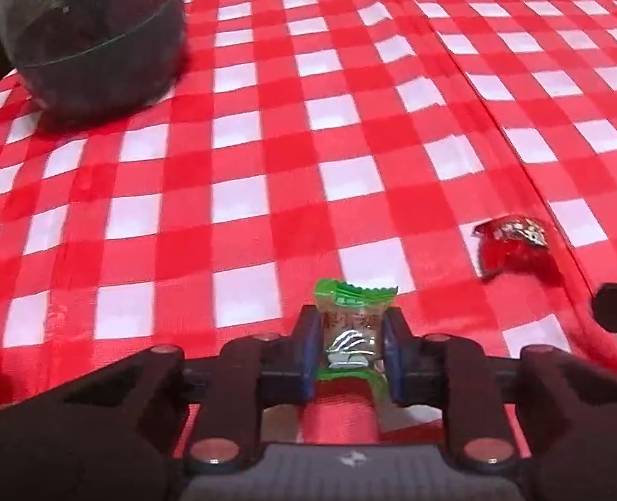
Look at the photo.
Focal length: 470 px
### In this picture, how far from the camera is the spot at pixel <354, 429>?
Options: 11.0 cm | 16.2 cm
16.2 cm

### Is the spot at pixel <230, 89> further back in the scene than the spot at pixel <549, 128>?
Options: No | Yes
Yes

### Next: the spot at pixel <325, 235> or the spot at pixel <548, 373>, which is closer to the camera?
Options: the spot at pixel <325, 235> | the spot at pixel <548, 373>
the spot at pixel <548, 373>

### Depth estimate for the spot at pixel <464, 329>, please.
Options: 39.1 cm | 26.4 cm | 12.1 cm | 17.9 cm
17.9 cm

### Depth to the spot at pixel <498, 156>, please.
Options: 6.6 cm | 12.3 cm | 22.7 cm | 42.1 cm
22.7 cm

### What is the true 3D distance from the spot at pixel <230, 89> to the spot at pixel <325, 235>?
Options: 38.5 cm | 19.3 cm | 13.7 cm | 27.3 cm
13.7 cm

